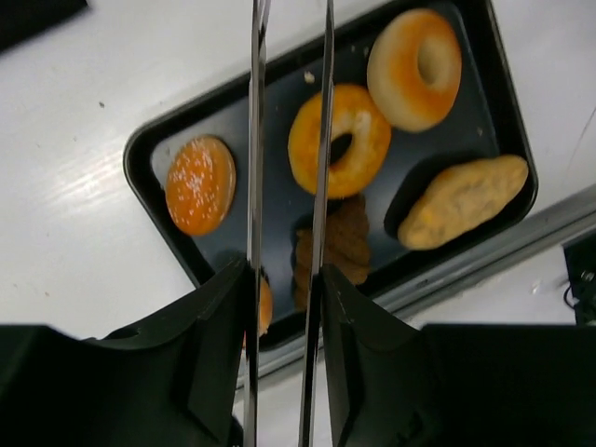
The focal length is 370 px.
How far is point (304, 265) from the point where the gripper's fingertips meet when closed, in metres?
0.194

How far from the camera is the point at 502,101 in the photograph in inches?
13.30

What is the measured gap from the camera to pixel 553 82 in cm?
35.3

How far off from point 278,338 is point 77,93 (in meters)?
0.280

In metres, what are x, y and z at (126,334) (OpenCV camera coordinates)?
(-0.034, 0.021, 0.072)

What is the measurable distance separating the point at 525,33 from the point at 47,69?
417 millimetres

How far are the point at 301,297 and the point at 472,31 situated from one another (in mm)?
291

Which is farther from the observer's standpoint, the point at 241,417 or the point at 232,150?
the point at 241,417

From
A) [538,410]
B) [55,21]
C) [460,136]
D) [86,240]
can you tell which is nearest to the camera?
[538,410]

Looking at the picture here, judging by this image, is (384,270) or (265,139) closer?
(265,139)

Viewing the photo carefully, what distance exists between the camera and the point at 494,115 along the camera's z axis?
34.9 centimetres

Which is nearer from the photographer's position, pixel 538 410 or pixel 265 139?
pixel 538 410

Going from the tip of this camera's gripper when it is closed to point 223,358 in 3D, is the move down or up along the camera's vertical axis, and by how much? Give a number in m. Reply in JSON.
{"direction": "down", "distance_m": 0.022}

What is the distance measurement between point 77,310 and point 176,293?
92mm

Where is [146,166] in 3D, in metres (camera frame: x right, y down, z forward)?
(-0.131, -0.052, 0.315)

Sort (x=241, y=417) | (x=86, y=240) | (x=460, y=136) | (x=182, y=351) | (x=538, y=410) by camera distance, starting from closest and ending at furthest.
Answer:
1. (x=538, y=410)
2. (x=182, y=351)
3. (x=86, y=240)
4. (x=460, y=136)
5. (x=241, y=417)

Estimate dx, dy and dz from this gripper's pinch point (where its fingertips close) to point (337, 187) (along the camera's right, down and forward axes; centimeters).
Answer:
(4.0, -5.0, 16.2)

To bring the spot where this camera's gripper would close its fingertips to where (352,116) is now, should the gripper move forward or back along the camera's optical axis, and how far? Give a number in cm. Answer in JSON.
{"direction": "forward", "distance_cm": 14.7}

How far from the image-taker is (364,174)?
31.2cm

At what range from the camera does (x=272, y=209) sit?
34.2 centimetres

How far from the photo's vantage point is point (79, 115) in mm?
298

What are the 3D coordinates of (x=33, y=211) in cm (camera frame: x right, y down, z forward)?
(-22.8, -1.3, 31.2)

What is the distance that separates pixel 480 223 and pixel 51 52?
0.409 metres

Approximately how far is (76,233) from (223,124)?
0.163 metres

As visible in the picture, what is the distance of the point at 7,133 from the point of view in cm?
29.4

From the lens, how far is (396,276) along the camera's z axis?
36.7cm

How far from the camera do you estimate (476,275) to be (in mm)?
394
